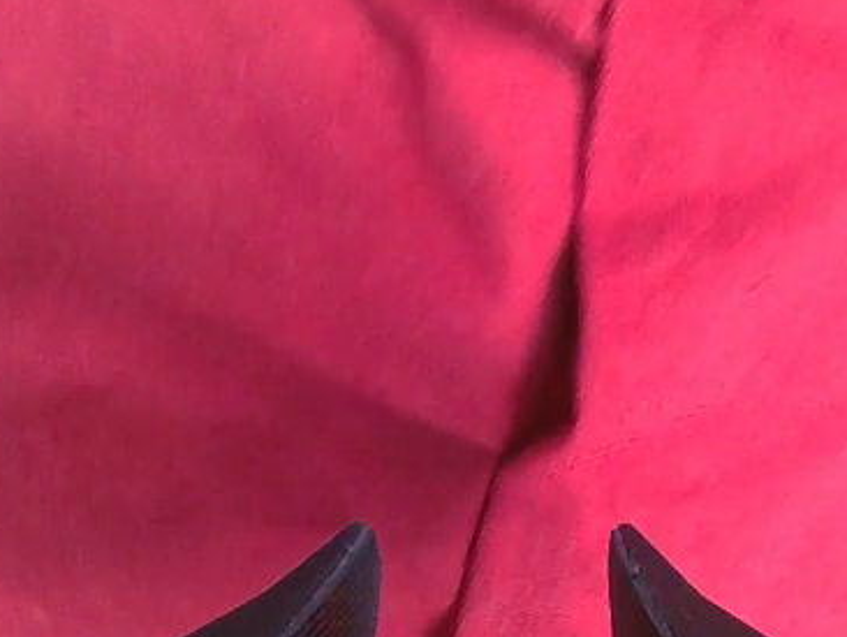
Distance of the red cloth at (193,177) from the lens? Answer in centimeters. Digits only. 13.6
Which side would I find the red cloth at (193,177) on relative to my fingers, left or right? left
